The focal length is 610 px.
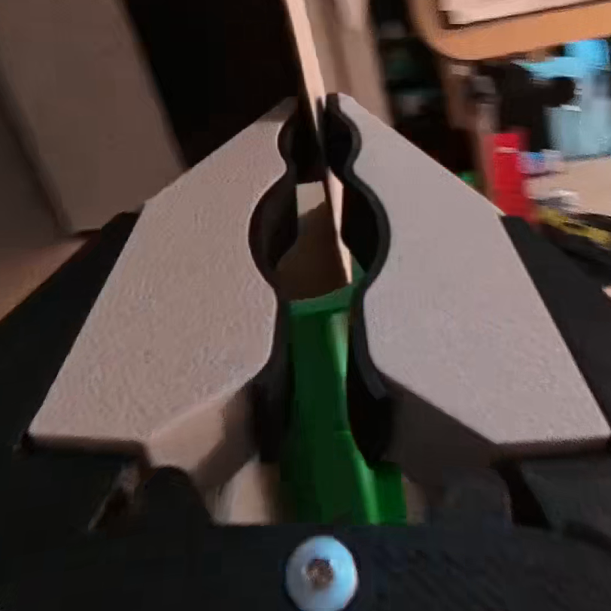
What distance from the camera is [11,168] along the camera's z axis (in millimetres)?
181

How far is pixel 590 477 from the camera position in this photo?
0.066m

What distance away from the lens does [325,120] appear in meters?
0.120

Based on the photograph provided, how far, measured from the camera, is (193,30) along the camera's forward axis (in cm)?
14.4

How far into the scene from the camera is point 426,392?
0.072 metres

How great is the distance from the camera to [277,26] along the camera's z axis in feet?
0.466

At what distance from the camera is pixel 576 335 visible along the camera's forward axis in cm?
7.8

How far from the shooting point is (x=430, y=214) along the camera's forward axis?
0.307 feet

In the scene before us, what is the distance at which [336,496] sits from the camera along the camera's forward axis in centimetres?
34.0
